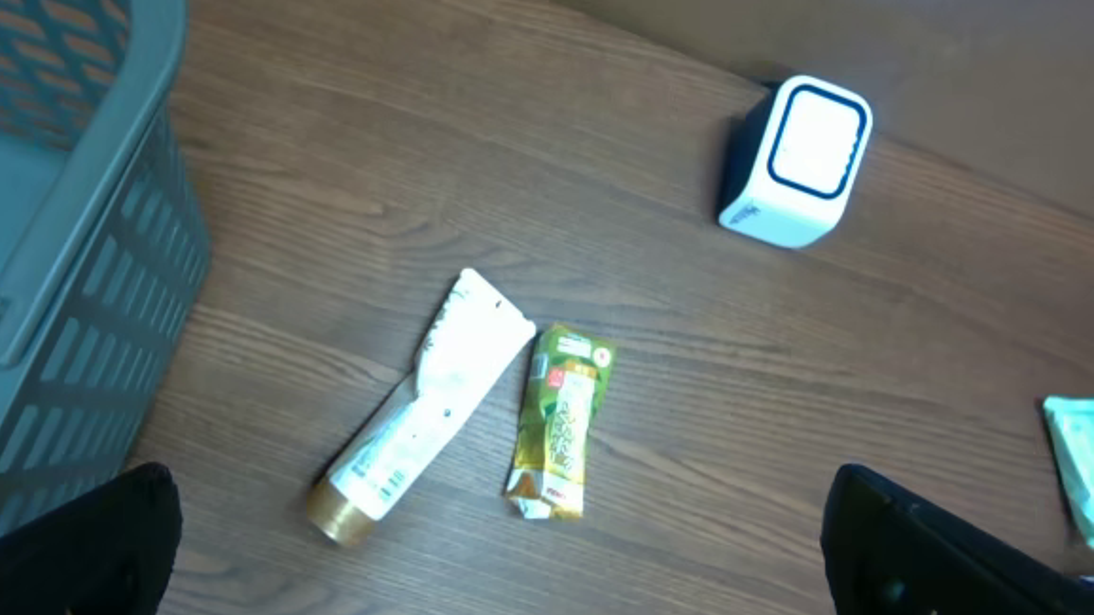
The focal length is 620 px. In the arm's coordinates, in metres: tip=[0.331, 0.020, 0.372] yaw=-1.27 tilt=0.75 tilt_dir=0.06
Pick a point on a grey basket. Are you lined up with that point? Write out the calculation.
Grey basket: pixel (44, 231)
Spot straight below the gripper: (380, 460)
Offset right in the image ~ -0.121 m
Offset up in the image ~ 0.073 m
Image right, in the arm's axes = (cos(yaw), sin(yaw)) = (cos(-1.27), sin(-1.27)) = (0.296, -0.955)
Image up, in the arm's axes = (-sin(yaw), cos(yaw)) = (0.955, 0.296)
Move = offset right * image right + offset up * image up = -0.121 * (0.296, -0.955) + 0.073 * (0.955, 0.296) = (0.034, 0.137) m
New position = tip + move = (0.331, 0.020) + (0.034, 0.137) = (0.365, 0.157) m
Distance to move = sqrt(0.034**2 + 0.137**2) = 0.141 m
Lined up (within 0.02 m)? 0.141 >= 0.02, so no
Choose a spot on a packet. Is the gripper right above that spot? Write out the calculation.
Packet: pixel (574, 356)
Spot straight below the gripper: (380, 460)
Offset right in the image ~ 0.138 m
Offset up in the image ~ 0.076 m
Image right, in the arm's axes = (cos(yaw), sin(yaw)) = (cos(-1.27), sin(-1.27)) = (0.296, -0.955)
Image up, in the arm's axes = (-sin(yaw), cos(yaw)) = (0.955, 0.296)
Move = offset right * image right + offset up * image up = 0.138 * (0.296, -0.955) + 0.076 * (0.955, 0.296) = (0.113, -0.109) m
New position = tip + move = (0.331, 0.020) + (0.113, -0.109) = (0.444, -0.089) m
Distance to move = sqrt(0.113**2 + (-0.109)**2) = 0.157 m
Lined up (within 0.02 m)? 0.157 >= 0.02, so no
